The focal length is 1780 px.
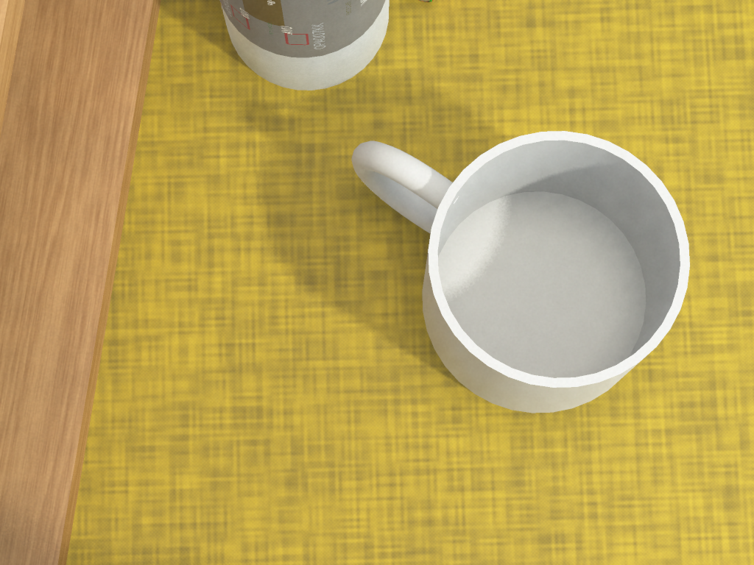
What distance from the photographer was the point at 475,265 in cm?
63.4

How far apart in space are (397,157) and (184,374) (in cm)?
11.8

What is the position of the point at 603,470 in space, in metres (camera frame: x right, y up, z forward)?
(0.079, -0.066, 0.625)

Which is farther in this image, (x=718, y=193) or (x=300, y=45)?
(x=718, y=193)

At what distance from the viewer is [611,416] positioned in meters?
0.629

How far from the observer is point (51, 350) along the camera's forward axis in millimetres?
617

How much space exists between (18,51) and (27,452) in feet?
0.469

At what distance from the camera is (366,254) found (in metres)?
0.639

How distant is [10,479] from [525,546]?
0.179 meters

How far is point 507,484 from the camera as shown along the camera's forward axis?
0.624 meters

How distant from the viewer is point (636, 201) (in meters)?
0.593

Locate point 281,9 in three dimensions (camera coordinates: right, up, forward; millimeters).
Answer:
(-30, 86, 561)

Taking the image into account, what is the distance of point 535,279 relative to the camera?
0.633 m

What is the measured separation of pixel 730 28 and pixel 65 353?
26.8cm

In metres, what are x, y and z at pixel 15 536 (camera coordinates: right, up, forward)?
(-0.123, -0.086, 0.605)

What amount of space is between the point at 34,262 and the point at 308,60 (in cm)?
11.9

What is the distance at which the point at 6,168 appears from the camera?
24.72 inches

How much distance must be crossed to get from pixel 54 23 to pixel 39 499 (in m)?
0.169

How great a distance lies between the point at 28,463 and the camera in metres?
0.610
